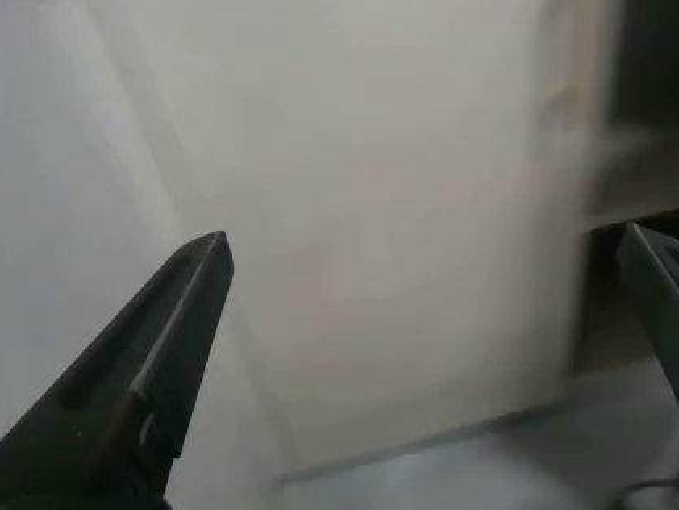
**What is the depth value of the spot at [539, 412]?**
Approx. 85.8 cm.

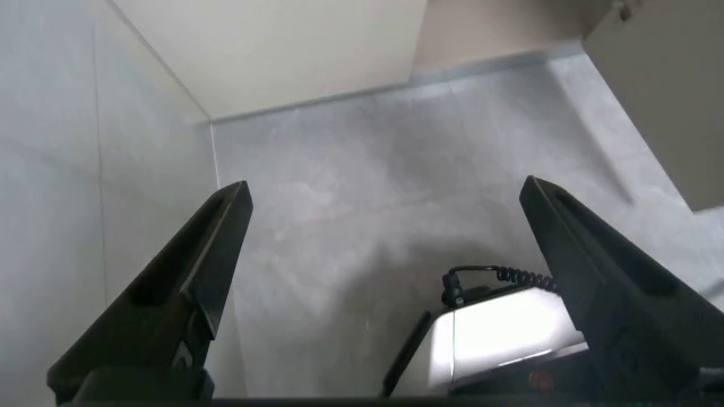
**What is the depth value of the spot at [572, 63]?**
Approx. 87.8 cm.

